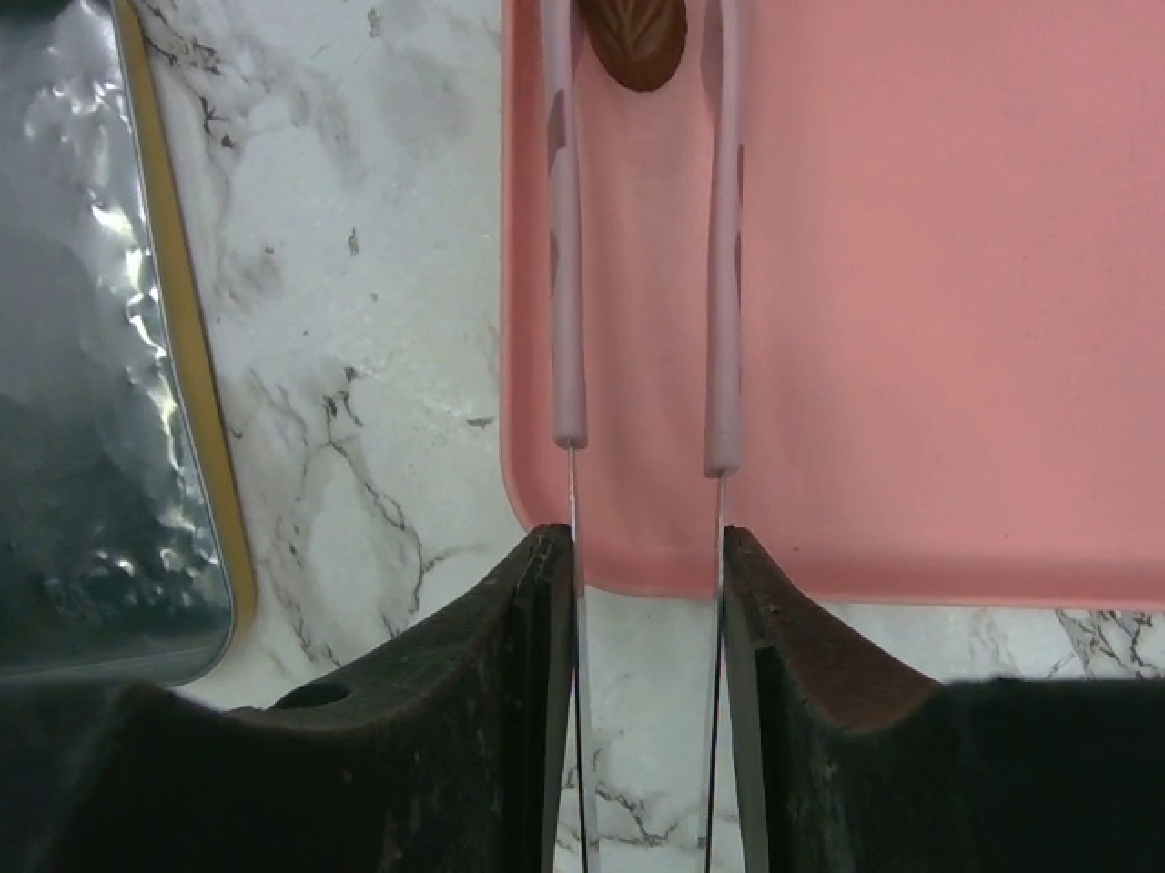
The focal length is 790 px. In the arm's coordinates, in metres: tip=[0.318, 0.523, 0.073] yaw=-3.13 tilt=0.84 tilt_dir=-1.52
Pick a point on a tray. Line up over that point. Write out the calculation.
Tray: pixel (1093, 231)
Spot straight below the gripper: (664, 508)
Error right in the picture: about 0.103 m
Error up in the picture: about 0.067 m
Picture right, in the arm's axes = (cos(yaw), sin(yaw)) = (cos(-3.13), sin(-3.13)) = (-1.000, -0.012)
Picture up, in the arm's axes = (-sin(yaw), cos(yaw)) = (0.012, -1.000)
Move = error right * picture right + error up * picture up = 0.103 * (-1.000, -0.012) + 0.067 * (0.012, -1.000) = (-0.102, -0.068) m
Target = tip + move = (0.318, 0.523) + (-0.102, -0.068) = (0.216, 0.455) m
Distance to move = sqrt((-0.102)^2 + (-0.068)^2) = 0.123 m
Lined up before moving (within 0.02 m)? 0.123 >= 0.02, so no
